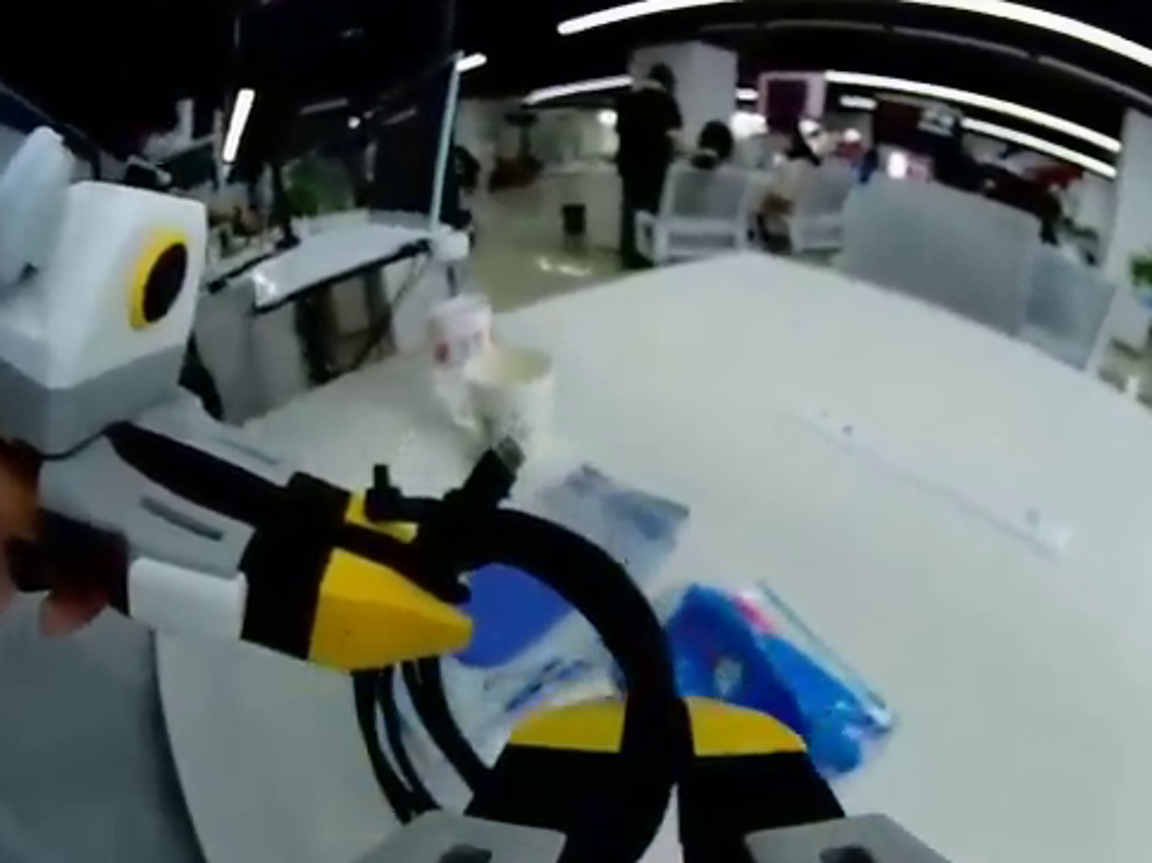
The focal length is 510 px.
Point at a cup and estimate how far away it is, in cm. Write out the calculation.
Position in the image: (521, 394)
Endpoints: (471, 399), (552, 399)
Size in the image = 552 - 471 = 81 px
True size ≈ 6.1 cm
Depth = focal length × true size / size in the image = 510 × 6.1 / 81 = 38.4 cm
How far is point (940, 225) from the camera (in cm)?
93.2
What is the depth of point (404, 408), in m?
0.481
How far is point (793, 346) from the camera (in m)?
0.604
